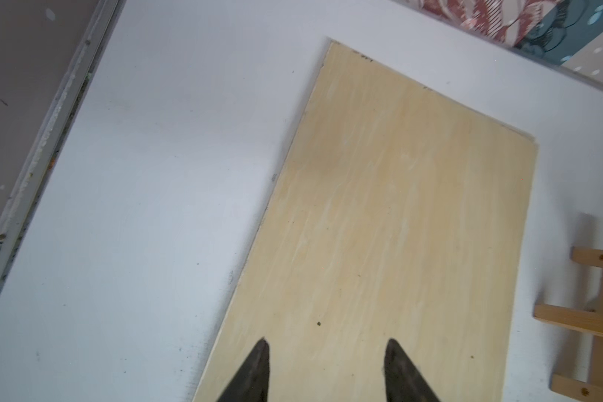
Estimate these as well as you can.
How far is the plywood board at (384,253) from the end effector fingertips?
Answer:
19.0 centimeters.
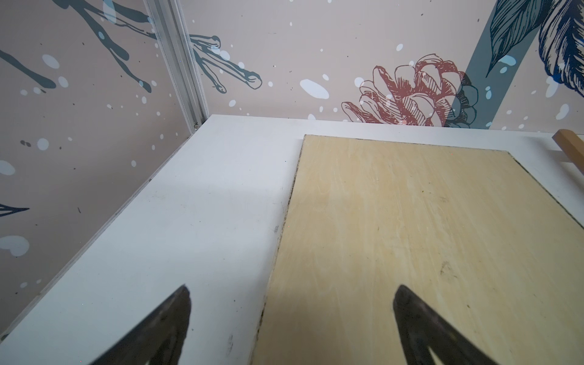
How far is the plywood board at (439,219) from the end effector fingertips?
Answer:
19.6 centimeters.
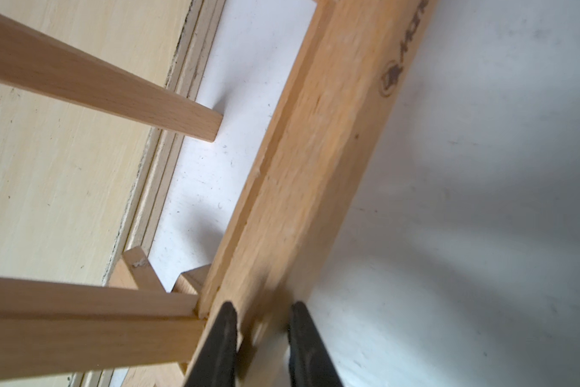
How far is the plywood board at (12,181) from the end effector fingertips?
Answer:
31.1 centimeters.
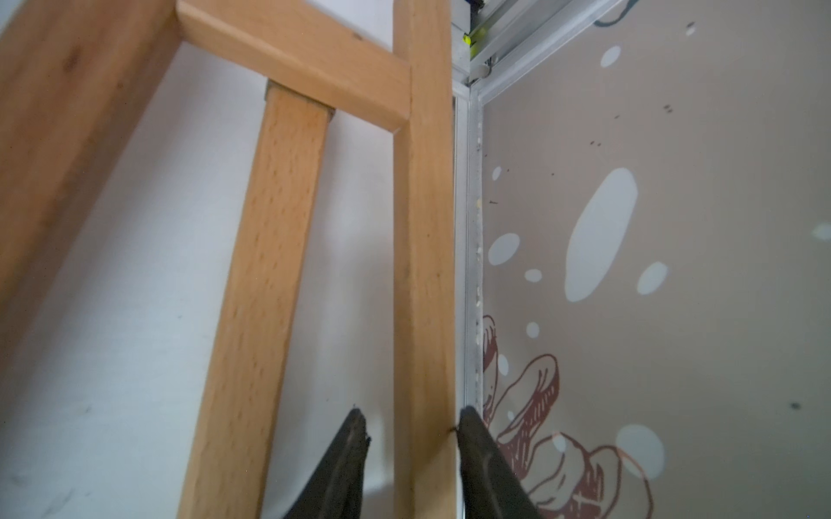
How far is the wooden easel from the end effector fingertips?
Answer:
11.7 centimeters.
